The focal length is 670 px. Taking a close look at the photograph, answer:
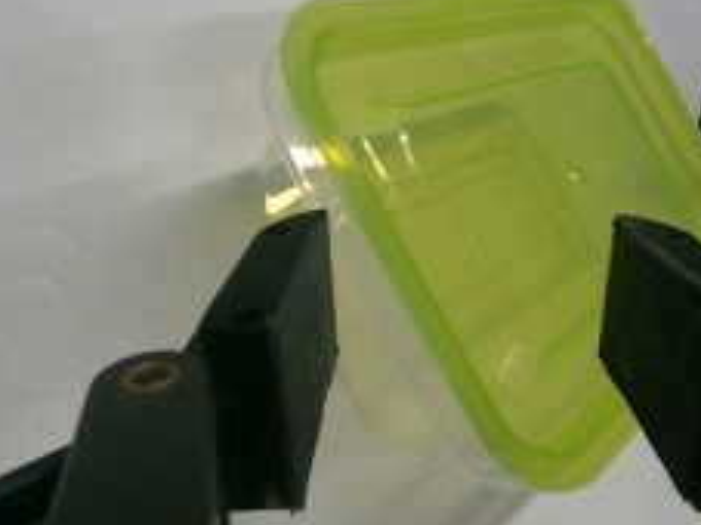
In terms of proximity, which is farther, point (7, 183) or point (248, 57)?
point (248, 57)

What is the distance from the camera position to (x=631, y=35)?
0.210m

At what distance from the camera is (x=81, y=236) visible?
0.480 ft

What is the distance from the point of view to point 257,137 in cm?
18.1

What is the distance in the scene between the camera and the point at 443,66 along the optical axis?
17.0 cm

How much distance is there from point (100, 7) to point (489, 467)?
0.462 feet

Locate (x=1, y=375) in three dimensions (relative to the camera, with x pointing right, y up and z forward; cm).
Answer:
(-6.3, -2.1, 12.9)

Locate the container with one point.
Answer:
(498, 223)

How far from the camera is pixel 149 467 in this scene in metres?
0.062

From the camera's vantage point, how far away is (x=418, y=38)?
0.528ft

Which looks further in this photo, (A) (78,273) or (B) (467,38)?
(B) (467,38)

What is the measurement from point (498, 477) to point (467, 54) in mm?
109

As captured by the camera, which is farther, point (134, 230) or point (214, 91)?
point (214, 91)

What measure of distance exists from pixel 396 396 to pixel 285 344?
98mm

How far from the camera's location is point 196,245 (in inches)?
6.25

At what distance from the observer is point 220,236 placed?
0.535 ft

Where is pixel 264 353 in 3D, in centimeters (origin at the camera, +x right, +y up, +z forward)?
(-0.9, -1.0, 7.4)

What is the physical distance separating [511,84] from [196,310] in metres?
0.107
